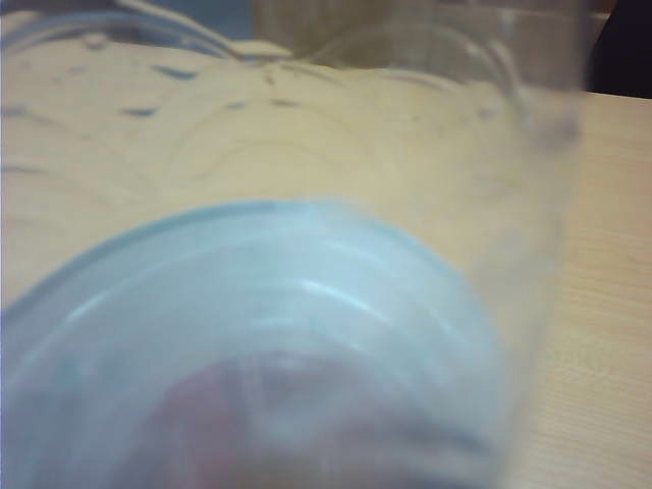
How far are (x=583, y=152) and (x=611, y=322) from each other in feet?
0.804

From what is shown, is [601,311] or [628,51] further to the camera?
[628,51]

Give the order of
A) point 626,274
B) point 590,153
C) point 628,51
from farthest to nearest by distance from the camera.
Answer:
point 628,51 → point 590,153 → point 626,274

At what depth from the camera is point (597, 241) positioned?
30.8 centimetres

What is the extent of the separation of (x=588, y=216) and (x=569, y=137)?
16.7 centimetres

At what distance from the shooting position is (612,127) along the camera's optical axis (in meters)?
0.494

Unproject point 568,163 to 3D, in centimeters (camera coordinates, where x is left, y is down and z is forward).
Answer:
(-21.1, -7.1, 41.4)

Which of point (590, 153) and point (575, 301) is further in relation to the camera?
point (590, 153)

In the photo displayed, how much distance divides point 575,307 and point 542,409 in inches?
3.07

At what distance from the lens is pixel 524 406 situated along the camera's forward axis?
0.200 meters

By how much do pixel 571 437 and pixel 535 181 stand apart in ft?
0.795

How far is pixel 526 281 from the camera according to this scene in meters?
0.274

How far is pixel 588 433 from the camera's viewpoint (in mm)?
190

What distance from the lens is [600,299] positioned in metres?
0.260

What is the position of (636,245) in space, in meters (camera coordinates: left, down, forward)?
(-0.201, 0.001, 0.307)

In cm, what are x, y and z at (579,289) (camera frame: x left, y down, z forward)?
(-14.2, 2.7, 26.7)

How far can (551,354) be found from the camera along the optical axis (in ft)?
0.740

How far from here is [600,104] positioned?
0.559 meters

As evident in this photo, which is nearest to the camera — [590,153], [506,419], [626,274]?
[506,419]

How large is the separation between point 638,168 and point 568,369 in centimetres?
27.6

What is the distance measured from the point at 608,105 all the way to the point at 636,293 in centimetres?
38.7

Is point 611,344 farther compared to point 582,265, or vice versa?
point 582,265

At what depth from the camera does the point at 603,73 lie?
3.310ft
